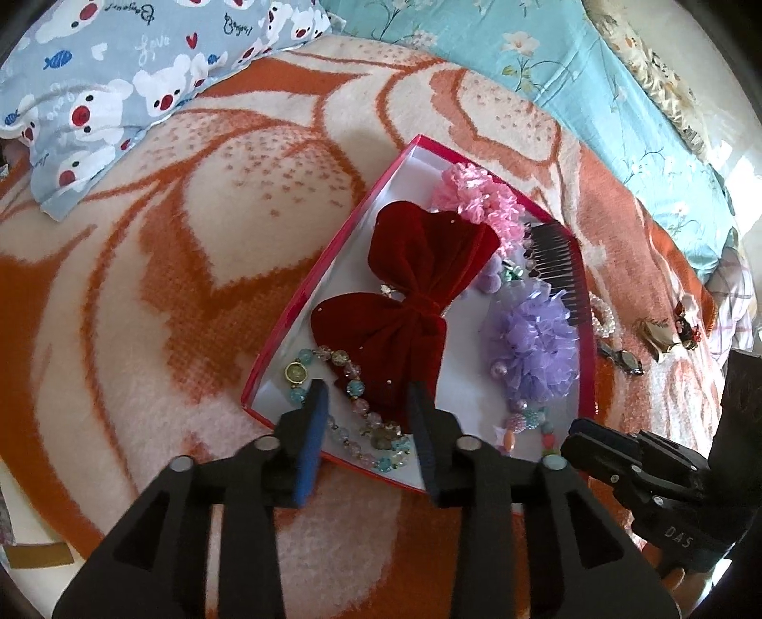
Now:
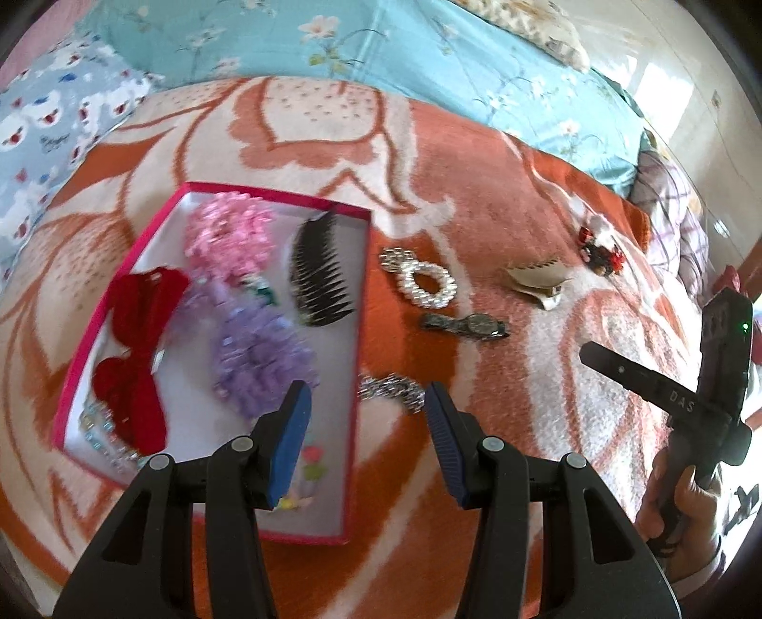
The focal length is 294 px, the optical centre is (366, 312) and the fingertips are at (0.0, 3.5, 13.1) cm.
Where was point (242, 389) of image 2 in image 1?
[536, 371]
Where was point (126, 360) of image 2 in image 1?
[402, 304]
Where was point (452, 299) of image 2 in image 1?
[612, 333]
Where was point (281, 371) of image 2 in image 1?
[562, 361]
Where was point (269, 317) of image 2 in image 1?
[560, 308]
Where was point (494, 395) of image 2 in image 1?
[634, 417]
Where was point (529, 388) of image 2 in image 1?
[651, 418]
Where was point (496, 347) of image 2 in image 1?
[635, 381]
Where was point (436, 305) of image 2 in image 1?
[603, 334]
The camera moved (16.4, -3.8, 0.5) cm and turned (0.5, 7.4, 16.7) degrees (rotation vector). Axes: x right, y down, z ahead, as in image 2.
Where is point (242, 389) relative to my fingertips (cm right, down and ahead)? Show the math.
Same point in image 1: (536, 371)
Lens distortion: too large to triangulate
Depth by eye ≈ 16.2 cm
Right of the camera ≈ -7.5 cm
Down from the camera ≈ 4.7 cm
From the fingertips = (right, down, depth) - fingertips = (-7.5, 4.7, 16.2) - (0.0, 3.5, 13.1) = (-7.5, 1.2, 3.1) cm
Is that point where the fingertips would close? no
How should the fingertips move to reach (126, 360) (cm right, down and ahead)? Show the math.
Same point in image 1: (402, 304)
Lens distortion: too large to triangulate
Depth by eye ≈ 15.2 cm
Right of the camera ≈ -16.6 cm
Down from the camera ≈ 3.3 cm
From the fingertips = (right, down, depth) - fingertips = (-16.6, 3.3, 15.2) - (0.0, 3.5, 13.1) = (-16.6, -0.2, 2.1) cm
Is that point where the fingertips would close? no
